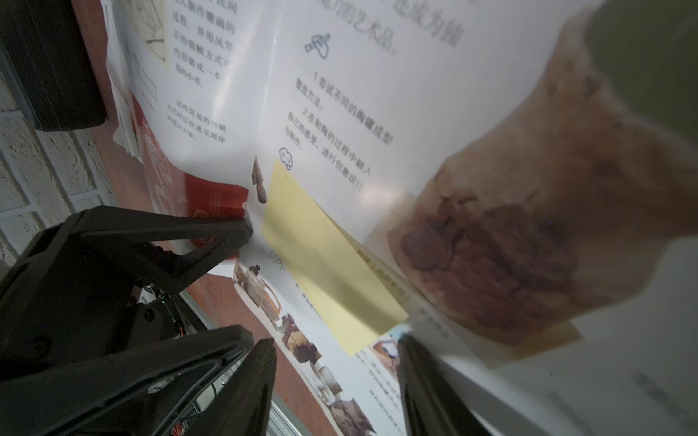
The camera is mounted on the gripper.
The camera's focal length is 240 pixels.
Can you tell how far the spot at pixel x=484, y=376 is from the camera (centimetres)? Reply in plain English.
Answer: The depth of the spot at pixel x=484, y=376 is 7.9 cm.
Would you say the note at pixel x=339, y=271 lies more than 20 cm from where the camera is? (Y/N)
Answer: N
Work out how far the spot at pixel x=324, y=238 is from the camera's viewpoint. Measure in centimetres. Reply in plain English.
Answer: The spot at pixel x=324, y=238 lies at roughly 10.2 cm from the camera.
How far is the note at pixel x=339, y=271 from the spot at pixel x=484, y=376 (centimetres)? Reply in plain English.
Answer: A straight line from the note at pixel x=339, y=271 to the spot at pixel x=484, y=376 would be 6.0 cm long.
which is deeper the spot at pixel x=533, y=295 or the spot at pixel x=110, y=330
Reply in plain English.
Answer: Ranking the spot at pixel x=533, y=295 and the spot at pixel x=110, y=330 by depth, the farther comes out as the spot at pixel x=110, y=330.
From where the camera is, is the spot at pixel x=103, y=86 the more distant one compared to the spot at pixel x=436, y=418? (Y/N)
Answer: Y
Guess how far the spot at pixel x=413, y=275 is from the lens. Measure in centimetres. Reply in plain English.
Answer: The image puts the spot at pixel x=413, y=275 at a depth of 8.2 cm.
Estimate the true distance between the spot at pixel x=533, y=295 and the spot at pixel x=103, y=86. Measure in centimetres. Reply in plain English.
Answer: The actual distance between the spot at pixel x=533, y=295 and the spot at pixel x=103, y=86 is close to 40.2 cm.
